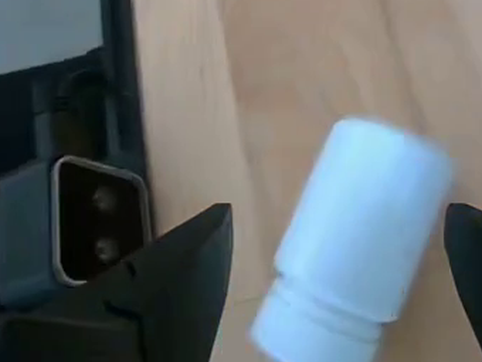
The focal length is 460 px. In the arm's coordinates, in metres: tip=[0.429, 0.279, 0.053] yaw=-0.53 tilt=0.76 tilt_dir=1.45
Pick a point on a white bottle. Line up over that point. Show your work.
White bottle: at (355, 256)
Where the gripper would land: (345, 224)
Error right in the image ≈ 0.001 m
Error up in the image ≈ -0.008 m
Image right, in the arm's axes = (cos(yaw), sin(yaw)) = (cos(-0.53), sin(-0.53)) = (0.863, -0.506)
Image up, in the arm's axes = (-sin(yaw), cos(yaw)) = (0.506, 0.863)
Move = error right × image right + error up × image up = 0.001 × (0.863, -0.506) + (-0.008) × (0.506, 0.863) = (-0.003, -0.007) m
New position = tip + move = (0.429, 0.279) + (-0.003, -0.007) = (0.426, 0.272) m
Distance to move = √((-0.003)² + (-0.007)²) = 0.008 m
Lined up already (within 0.02 m)? 0.008 < 0.02, so yes
